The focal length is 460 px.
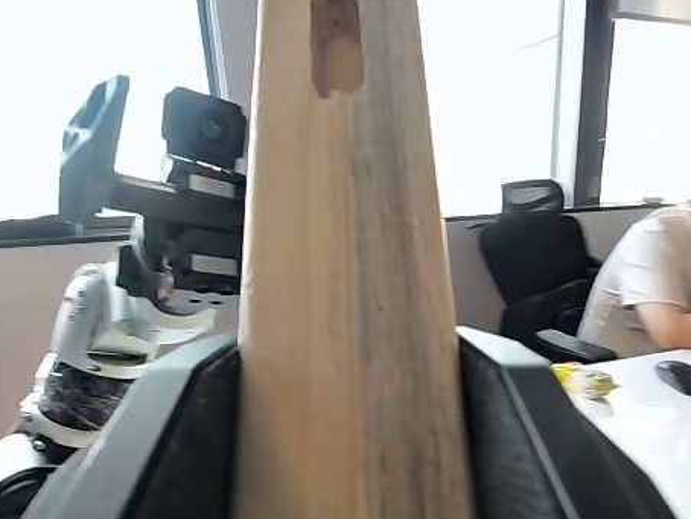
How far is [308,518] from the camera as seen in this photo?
7.0cm

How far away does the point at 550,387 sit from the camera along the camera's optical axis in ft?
0.21

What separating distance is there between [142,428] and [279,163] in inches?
2.24

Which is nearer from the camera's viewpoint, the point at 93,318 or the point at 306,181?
the point at 306,181

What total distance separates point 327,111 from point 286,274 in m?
0.04

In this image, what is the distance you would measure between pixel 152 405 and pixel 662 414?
32.79 inches

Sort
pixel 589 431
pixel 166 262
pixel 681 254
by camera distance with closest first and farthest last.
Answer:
pixel 589 431
pixel 166 262
pixel 681 254

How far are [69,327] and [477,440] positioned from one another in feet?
0.98

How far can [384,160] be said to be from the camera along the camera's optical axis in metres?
0.10

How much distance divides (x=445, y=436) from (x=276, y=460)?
29 millimetres

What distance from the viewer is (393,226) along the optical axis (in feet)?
0.29

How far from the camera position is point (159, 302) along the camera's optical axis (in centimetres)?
26.0

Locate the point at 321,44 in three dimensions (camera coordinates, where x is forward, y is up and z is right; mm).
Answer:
(106, 45, -5)

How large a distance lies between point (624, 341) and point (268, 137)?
4.309 ft

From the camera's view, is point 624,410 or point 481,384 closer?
point 481,384

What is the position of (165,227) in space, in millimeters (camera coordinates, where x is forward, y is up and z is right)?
(228, 14, -85)

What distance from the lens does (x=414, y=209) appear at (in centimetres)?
9.1

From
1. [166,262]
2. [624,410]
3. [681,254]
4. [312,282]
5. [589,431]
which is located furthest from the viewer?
[681,254]

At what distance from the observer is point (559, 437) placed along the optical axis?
5.7cm

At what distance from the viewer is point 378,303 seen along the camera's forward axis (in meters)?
0.08

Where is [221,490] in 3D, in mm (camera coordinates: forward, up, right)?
(74, -38, -20)

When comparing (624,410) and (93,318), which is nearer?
(93,318)

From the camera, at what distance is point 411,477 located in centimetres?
7.0
